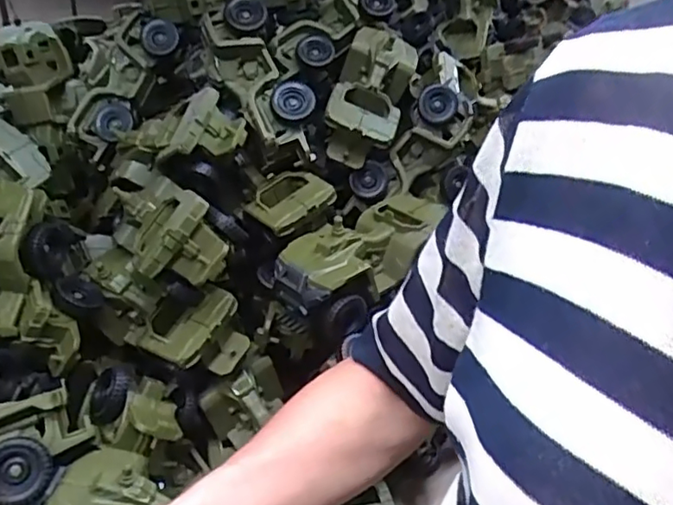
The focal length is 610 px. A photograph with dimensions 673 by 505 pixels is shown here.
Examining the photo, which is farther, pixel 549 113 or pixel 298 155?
pixel 298 155

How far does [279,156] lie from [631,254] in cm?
43.9

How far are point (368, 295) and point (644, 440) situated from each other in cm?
35.3

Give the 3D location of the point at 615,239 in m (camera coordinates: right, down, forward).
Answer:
(0.095, -0.004, 0.207)

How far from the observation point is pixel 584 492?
0.632 ft

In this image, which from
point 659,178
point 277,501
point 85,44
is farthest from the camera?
point 85,44

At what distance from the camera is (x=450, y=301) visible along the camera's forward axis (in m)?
0.318

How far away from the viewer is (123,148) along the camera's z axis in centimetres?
63.2

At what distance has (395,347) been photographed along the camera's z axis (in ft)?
1.235

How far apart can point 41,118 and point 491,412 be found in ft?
2.236

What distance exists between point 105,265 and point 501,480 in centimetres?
44.3

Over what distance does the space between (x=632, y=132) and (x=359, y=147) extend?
0.439 meters

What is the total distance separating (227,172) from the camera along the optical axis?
0.608m

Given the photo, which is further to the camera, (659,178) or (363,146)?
(363,146)

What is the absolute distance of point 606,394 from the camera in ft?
0.640

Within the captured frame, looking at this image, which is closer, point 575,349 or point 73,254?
point 575,349

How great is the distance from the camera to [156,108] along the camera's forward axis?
2.451ft

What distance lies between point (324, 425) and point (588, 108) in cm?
24.1

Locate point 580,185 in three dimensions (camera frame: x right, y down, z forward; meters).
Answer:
(0.091, -0.025, 0.227)

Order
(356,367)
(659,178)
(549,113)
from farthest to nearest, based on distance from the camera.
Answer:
(356,367) > (549,113) > (659,178)

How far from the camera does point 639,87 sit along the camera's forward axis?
22.1 cm

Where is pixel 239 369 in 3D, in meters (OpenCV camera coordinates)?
(-0.087, 0.105, 0.544)

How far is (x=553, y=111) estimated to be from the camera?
0.802 ft
